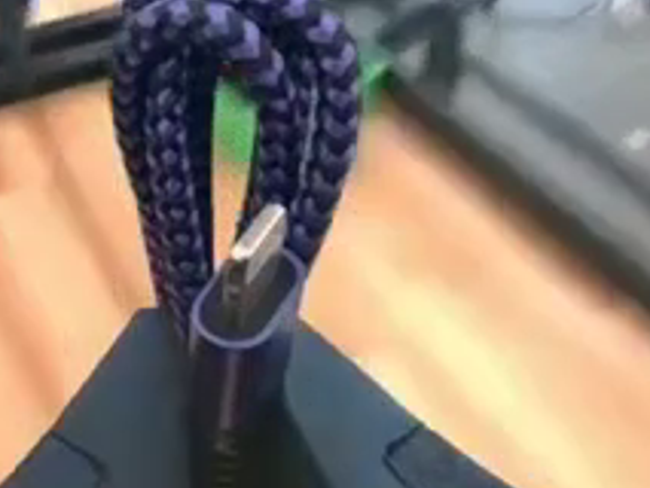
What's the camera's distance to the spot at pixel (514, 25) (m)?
approx. 2.55 m

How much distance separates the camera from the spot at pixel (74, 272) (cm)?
approx. 58 cm

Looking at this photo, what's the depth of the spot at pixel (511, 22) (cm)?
approx. 257 cm

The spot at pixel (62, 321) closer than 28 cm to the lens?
no

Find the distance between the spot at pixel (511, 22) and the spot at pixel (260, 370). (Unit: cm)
approx. 258 cm

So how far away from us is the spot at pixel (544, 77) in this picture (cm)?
approx. 237 cm

